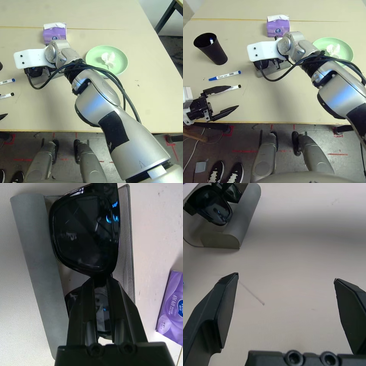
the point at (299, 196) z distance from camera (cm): 33.6
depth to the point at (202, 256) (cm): 24.9
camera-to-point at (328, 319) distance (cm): 18.3
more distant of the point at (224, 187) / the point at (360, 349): point at (224, 187)
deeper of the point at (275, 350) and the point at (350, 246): point at (350, 246)
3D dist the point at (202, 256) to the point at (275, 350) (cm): 17.0
